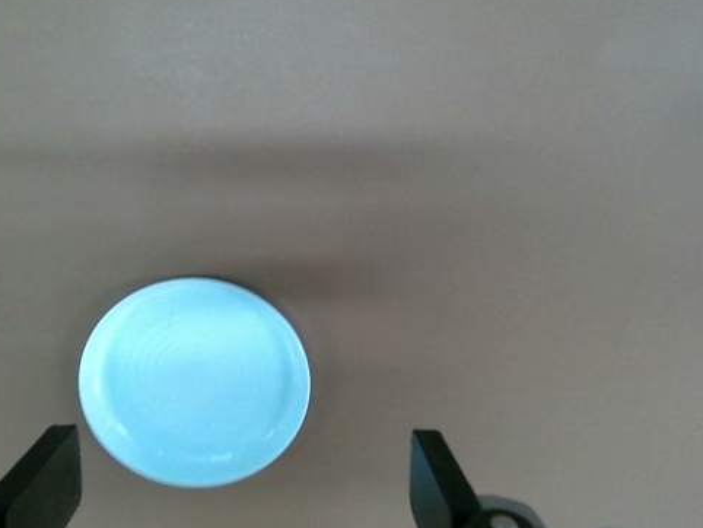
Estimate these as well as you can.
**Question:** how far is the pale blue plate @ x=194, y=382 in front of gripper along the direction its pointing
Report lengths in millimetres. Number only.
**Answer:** 289

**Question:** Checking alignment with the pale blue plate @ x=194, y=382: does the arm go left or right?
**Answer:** left

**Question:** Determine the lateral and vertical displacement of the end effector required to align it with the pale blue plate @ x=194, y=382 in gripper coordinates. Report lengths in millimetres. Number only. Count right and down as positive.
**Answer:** -63, 92

